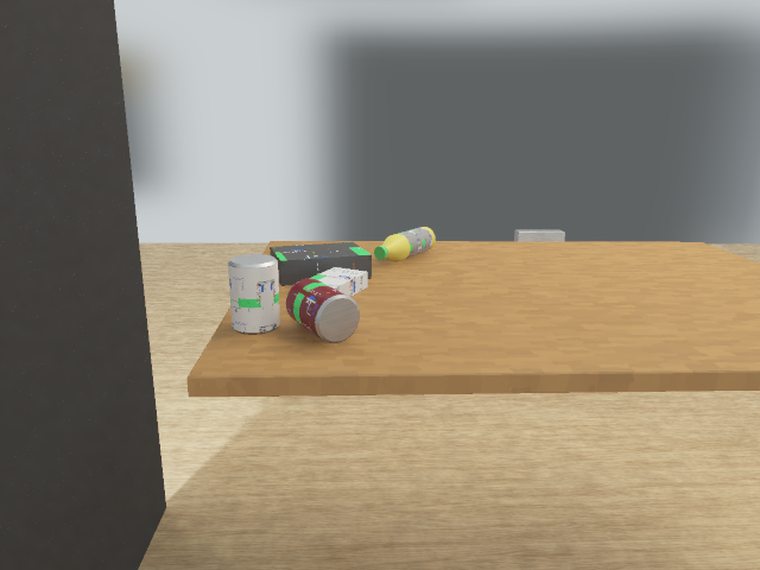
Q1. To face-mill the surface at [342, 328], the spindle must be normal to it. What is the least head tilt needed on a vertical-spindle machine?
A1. 90 deg

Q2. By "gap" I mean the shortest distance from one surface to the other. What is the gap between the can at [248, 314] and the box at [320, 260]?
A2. 191 mm

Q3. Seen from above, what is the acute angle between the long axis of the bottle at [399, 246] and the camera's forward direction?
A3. 34 deg

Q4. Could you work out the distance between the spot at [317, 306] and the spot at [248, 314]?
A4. 115 mm

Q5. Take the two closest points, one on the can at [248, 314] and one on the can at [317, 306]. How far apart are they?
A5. 10 mm

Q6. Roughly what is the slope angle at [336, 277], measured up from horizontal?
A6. 0 deg

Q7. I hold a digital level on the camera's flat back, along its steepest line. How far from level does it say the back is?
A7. 74 deg

